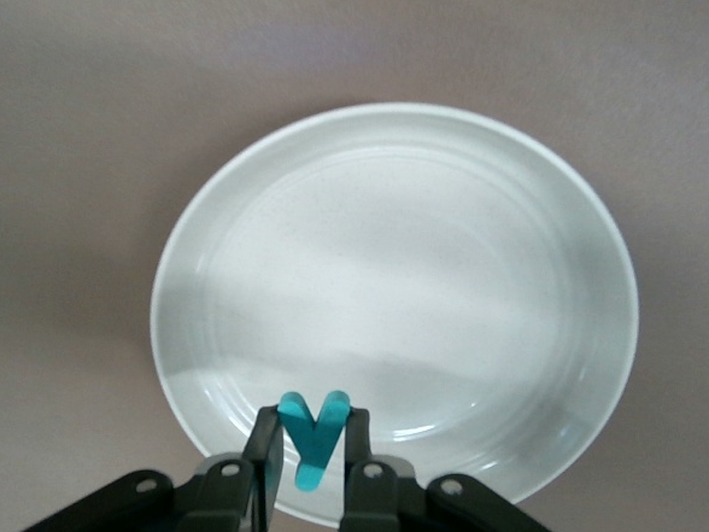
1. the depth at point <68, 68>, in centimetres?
17.9 cm
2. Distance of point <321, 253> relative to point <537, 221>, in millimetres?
88 mm
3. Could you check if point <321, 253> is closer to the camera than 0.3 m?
yes
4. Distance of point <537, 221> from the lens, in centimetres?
18.6 cm
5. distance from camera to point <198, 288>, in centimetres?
19.6 cm
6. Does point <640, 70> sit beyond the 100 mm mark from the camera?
yes
